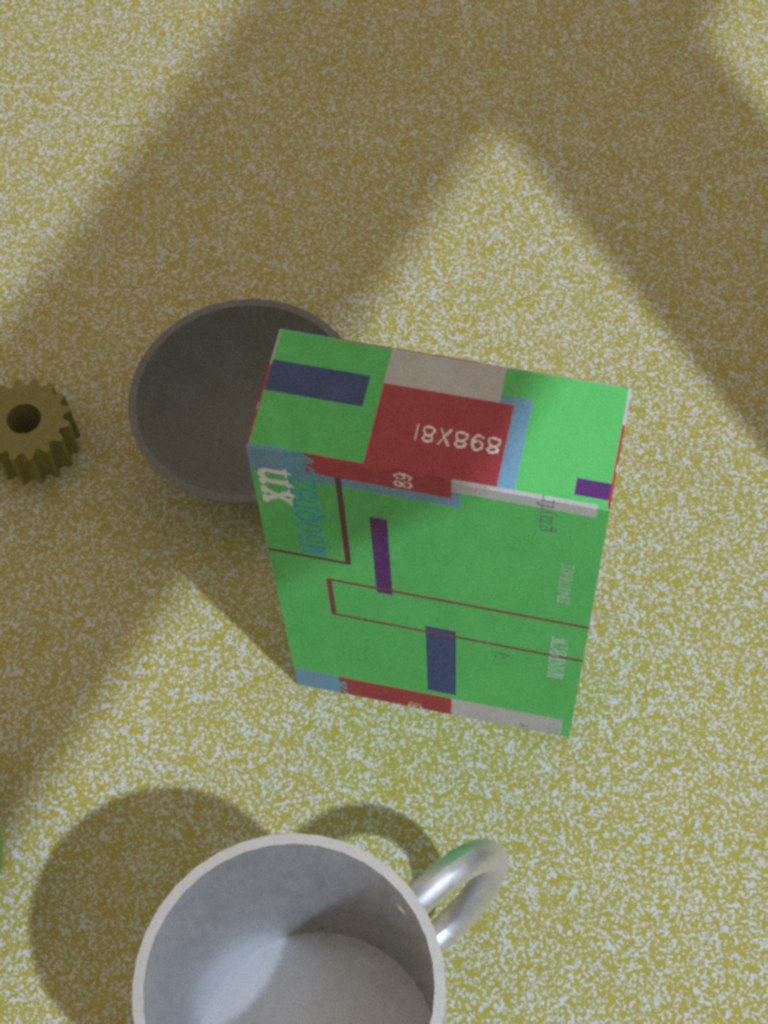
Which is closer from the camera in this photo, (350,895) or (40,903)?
(350,895)

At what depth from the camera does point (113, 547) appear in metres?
0.660

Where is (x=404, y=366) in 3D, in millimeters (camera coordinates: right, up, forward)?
(6, 40, 481)

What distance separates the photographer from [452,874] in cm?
50.2

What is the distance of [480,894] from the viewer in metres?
0.550

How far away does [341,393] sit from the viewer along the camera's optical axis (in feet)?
1.567

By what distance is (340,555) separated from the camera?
1.715 feet

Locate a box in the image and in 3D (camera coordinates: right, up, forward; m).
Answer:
(435, 524), at (0.014, -0.004, 0.490)

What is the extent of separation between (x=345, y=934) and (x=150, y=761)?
0.311 ft

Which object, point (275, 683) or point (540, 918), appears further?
point (275, 683)

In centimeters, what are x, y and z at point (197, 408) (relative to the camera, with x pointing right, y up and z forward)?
(-7.3, 4.0, 68.1)

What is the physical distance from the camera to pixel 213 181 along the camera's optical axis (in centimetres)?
73.6

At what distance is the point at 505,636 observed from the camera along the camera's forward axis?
550mm

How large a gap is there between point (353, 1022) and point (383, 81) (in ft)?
1.308

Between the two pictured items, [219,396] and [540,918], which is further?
[219,396]

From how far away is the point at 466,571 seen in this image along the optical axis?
20.20 inches

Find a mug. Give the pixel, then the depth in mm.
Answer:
(309, 935), 588 mm

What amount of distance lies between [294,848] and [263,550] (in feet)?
0.593

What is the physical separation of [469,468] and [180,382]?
23.8 cm
